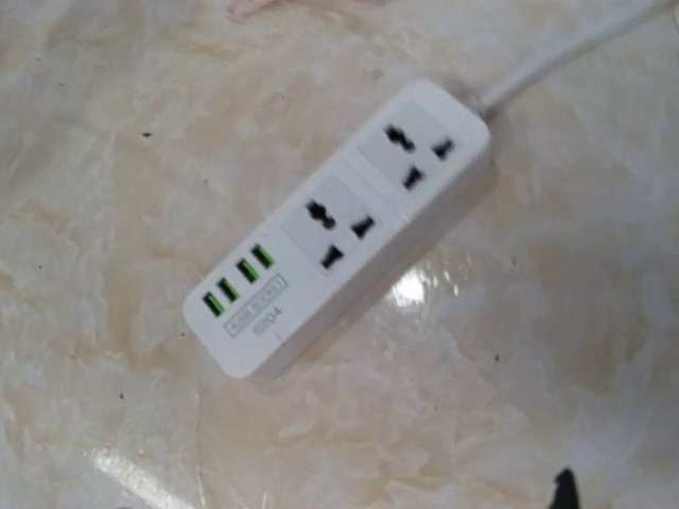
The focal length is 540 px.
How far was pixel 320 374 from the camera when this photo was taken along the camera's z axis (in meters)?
0.252

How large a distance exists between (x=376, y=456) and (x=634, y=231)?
15.7cm

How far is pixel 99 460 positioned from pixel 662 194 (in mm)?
318

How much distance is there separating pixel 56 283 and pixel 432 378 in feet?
0.747

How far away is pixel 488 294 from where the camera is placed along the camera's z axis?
24.1cm

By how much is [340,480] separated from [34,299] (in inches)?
8.52

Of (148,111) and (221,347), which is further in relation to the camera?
(148,111)

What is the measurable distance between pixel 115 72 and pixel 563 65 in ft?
0.924

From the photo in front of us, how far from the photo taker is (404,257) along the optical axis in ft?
0.842

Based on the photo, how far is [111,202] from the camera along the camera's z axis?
1.026ft

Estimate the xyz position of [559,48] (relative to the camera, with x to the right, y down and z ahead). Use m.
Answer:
(0.119, -0.109, 0.262)

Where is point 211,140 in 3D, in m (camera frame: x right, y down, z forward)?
(-0.070, -0.066, 0.304)

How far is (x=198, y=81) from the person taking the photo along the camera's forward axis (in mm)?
319

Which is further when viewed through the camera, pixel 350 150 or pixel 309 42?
pixel 309 42

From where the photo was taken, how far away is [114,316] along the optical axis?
0.953 feet

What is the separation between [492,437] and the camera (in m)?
0.224

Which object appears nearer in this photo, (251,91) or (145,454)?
(145,454)

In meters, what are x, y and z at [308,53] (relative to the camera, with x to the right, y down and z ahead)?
(-0.015, -0.117, 0.302)

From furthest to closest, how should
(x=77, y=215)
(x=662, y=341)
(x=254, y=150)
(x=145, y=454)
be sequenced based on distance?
1. (x=77, y=215)
2. (x=254, y=150)
3. (x=145, y=454)
4. (x=662, y=341)

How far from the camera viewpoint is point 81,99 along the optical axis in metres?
0.345

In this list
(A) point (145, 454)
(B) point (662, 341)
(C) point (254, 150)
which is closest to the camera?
(B) point (662, 341)

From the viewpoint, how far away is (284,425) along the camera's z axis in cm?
25.0

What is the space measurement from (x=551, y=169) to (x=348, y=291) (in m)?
0.114
